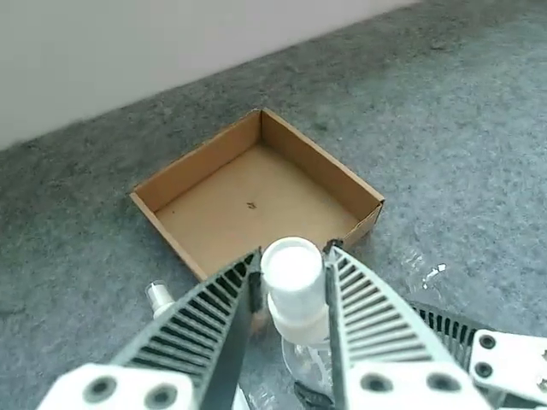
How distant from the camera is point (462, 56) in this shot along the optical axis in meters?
0.477

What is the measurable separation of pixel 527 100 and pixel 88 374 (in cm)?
50.3

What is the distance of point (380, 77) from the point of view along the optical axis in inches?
18.08

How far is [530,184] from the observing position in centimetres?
37.3

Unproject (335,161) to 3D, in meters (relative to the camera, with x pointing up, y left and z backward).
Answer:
(0.038, -0.055, -0.339)

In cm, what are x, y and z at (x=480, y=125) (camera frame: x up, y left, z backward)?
(8.3, -22.2, -41.4)

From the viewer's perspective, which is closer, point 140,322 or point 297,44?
point 140,322

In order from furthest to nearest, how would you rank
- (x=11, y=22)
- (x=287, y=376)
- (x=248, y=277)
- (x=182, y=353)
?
(x=11, y=22) > (x=287, y=376) > (x=248, y=277) > (x=182, y=353)

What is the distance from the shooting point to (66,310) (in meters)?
0.315

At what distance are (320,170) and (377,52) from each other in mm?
219

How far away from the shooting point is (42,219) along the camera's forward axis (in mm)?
362

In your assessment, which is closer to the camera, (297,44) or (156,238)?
(156,238)

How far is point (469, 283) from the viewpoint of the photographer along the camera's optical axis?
32.1cm

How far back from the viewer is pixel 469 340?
0.502 feet

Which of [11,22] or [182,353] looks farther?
[11,22]

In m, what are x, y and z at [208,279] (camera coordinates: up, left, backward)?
(-0.022, 0.019, -0.114)

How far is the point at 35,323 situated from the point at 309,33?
1.455ft

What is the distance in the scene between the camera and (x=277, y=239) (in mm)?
343

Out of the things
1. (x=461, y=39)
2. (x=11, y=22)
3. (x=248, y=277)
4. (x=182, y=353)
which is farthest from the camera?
(x=461, y=39)

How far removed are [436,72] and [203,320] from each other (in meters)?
0.460

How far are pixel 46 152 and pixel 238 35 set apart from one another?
0.249 meters

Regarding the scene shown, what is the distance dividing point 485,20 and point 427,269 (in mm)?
386

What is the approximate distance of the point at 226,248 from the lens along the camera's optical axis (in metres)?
0.340
